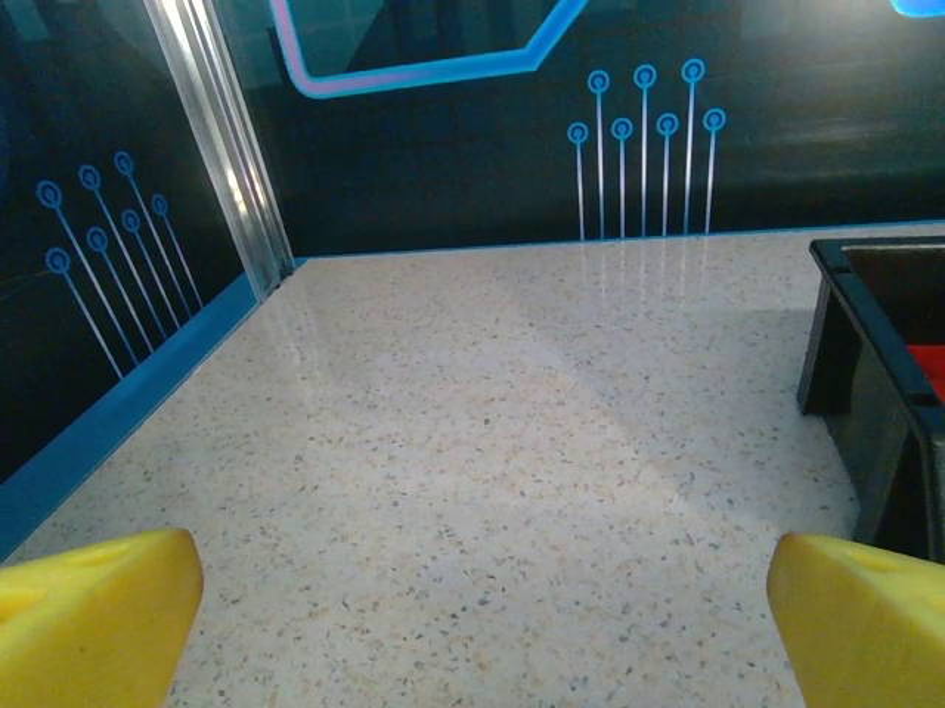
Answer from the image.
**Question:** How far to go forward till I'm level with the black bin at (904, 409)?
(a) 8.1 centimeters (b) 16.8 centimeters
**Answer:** (a)

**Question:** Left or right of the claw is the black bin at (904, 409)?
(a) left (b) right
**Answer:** (b)

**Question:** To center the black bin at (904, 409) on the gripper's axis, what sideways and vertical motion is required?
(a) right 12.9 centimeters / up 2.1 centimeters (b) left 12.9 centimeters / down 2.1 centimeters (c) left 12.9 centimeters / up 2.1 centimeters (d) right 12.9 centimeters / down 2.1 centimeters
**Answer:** (d)

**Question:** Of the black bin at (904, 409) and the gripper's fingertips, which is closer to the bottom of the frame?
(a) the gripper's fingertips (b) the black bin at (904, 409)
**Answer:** (a)

